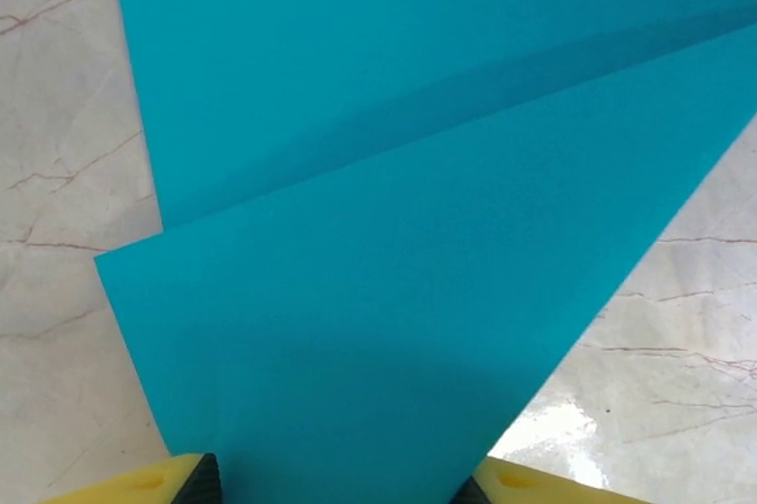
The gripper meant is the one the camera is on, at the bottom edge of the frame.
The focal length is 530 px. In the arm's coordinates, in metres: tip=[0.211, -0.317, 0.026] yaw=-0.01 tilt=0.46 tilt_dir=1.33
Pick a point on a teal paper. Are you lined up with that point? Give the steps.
Teal paper: pixel (343, 333)
Going straight down, the gripper lands at: (330, 482)
Error right in the image ≈ 0.002 m
Error up in the image ≈ 0.026 m
Image right, in the arm's axes = (cos(yaw), sin(yaw)) = (cos(-0.01), sin(-0.01)) = (1.000, -0.010)
Image up, in the arm's axes = (-sin(yaw), cos(yaw)) = (0.010, 1.000)
Move = error right × image right + error up × image up = 0.002 × (1.000, -0.010) + 0.026 × (0.010, 1.000) = (0.002, 0.026) m
Goal = tip + move = (0.211, -0.317) + (0.002, 0.026) = (0.213, -0.291) m
Distance to move = √(0.002² + 0.026²) = 0.026 m
Lined up (within 0.02 m)? 0.026 ≥ 0.02, so no
